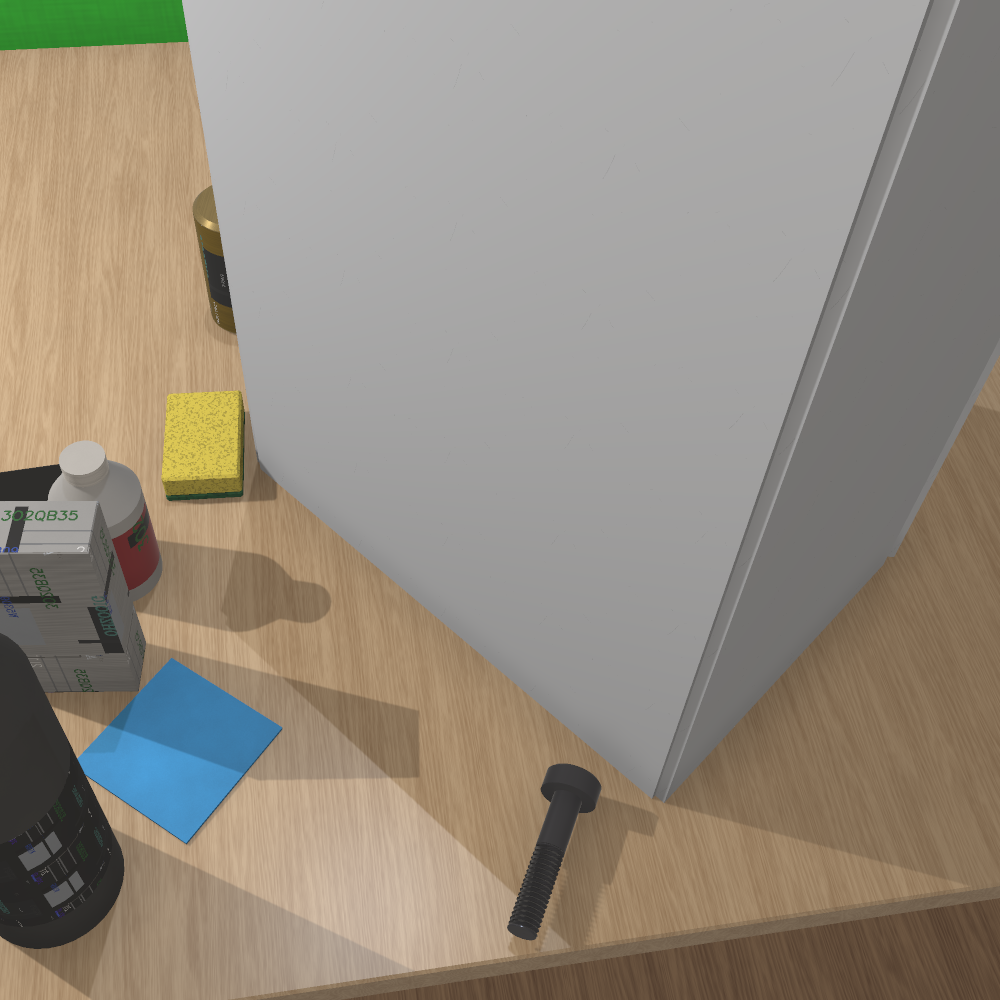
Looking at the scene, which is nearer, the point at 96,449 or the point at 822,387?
the point at 822,387

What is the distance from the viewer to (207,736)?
0.849 metres

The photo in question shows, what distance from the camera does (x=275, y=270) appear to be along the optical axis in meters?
0.784

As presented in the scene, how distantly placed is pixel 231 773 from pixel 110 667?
11.0 cm

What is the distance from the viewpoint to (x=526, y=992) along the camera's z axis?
1653mm

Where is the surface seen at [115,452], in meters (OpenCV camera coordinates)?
(-0.311, -0.038, 1.001)

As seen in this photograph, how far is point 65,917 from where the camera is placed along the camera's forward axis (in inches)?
28.95

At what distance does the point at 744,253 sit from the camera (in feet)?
1.623

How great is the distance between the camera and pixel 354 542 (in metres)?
0.948

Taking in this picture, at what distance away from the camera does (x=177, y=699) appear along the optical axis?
0.865 m

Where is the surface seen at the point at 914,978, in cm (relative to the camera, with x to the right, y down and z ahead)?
(56.6, 65.3, 169.0)

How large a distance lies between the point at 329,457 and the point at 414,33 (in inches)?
15.21

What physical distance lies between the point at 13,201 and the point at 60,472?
0.356 m

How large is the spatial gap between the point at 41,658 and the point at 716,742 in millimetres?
462

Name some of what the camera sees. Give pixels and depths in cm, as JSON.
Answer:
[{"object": "tile", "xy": [178, 749], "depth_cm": 84.2}, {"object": "sponge", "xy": [204, 446], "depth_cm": 97.4}]

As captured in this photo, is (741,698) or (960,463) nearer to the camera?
(741,698)

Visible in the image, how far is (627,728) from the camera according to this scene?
0.805m

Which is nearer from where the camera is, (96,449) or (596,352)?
(596,352)
